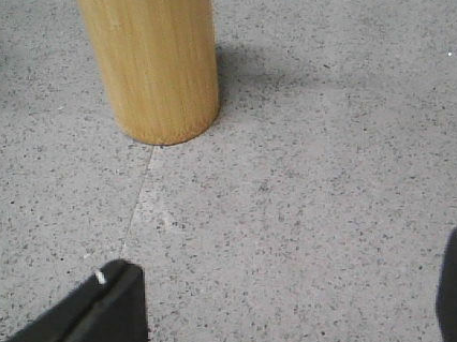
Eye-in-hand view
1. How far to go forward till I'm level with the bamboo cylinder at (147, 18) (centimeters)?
20.9 cm
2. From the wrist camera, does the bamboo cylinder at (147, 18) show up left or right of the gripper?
Left
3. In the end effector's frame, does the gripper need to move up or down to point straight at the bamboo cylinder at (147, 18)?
Up
